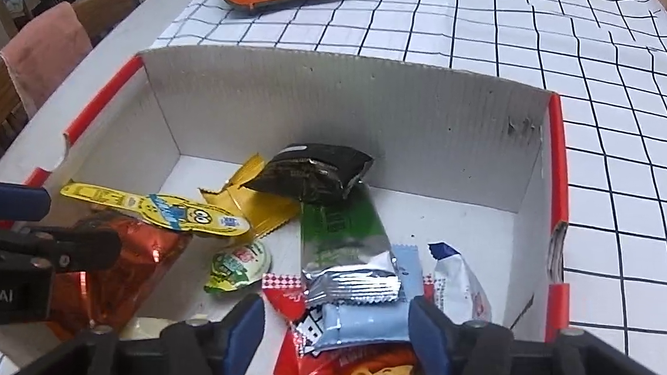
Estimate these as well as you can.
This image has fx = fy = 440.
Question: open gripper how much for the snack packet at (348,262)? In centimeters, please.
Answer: Around 4.5 centimeters, I'd say.

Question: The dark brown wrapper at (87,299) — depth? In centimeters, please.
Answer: Close to 18.2 centimeters.

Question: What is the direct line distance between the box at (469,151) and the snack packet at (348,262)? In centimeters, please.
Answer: They're about 11.1 centimeters apart.

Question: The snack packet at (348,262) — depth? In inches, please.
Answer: The snack packet at (348,262) sits about 8.3 inches away.

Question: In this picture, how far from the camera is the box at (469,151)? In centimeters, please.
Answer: The depth is 26.3 centimeters.

